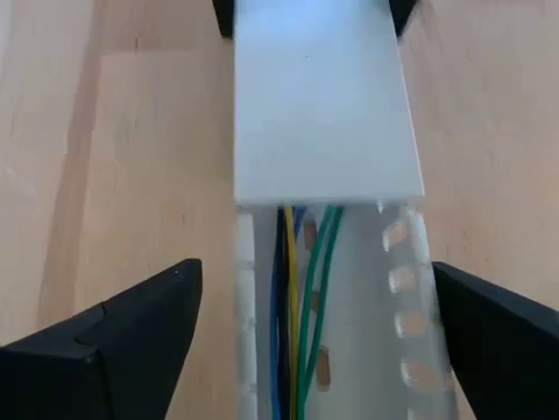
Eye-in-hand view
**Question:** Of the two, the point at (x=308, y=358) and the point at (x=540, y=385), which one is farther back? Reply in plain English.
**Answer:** It's the point at (x=308, y=358).

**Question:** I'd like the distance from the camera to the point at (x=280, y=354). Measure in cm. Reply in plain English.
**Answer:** Somewhere near 13.1 cm.

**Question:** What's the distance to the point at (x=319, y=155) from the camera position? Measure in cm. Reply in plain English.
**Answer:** Depth: 10.2 cm.

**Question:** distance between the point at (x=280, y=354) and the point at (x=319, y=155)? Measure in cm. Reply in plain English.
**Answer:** roughly 7.2 cm

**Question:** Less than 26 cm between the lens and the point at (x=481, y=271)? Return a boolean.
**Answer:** True

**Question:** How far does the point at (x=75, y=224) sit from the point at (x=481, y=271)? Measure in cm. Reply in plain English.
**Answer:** The distance is about 16.0 cm.

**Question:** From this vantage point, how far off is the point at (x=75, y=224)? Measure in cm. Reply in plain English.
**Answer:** Somewhere near 14.7 cm.

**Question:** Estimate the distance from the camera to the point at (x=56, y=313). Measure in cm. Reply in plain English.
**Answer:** I'd say 13.6 cm.

